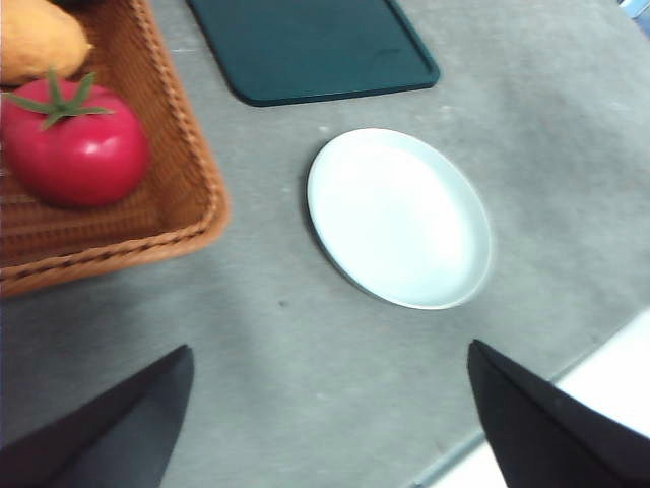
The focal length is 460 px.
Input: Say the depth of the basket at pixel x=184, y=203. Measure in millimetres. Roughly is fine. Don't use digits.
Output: three hundred sixteen millimetres
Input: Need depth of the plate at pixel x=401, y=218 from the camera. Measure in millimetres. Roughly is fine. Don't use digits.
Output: four hundred thirty-five millimetres
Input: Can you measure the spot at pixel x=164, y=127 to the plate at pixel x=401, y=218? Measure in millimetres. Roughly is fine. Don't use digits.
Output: two hundred twenty-one millimetres
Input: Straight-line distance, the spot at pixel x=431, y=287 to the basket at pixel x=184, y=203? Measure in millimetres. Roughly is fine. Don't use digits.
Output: two hundred twenty-two millimetres
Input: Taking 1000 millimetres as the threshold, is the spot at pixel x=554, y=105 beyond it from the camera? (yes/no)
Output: no
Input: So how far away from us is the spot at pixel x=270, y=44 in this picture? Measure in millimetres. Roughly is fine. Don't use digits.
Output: four hundred seventy-two millimetres
